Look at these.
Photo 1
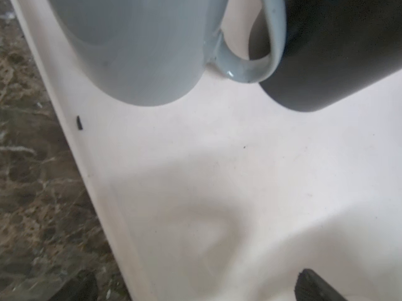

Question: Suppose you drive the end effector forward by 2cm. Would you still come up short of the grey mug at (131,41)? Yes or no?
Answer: yes

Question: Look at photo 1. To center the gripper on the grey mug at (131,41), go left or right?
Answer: left

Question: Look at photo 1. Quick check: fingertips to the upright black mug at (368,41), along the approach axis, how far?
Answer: 3.6cm

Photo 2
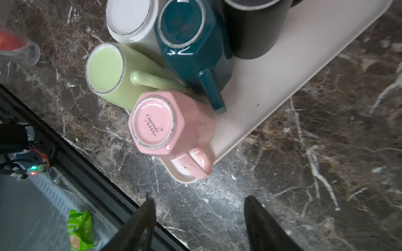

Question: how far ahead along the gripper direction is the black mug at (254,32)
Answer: 13.1cm

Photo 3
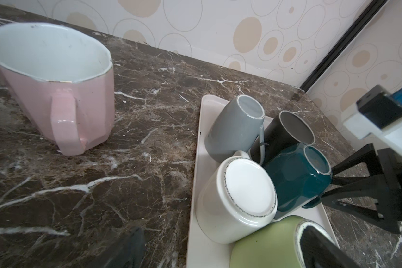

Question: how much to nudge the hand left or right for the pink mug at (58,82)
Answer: left 13.2cm

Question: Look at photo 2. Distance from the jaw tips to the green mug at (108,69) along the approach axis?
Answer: 10.9cm

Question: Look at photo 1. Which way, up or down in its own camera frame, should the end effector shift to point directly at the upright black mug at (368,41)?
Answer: up

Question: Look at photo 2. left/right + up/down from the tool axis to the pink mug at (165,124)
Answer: left 3.2cm; up 2.9cm

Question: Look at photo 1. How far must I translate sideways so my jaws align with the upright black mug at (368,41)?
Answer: right 7.2cm

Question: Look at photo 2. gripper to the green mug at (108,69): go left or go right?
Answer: left

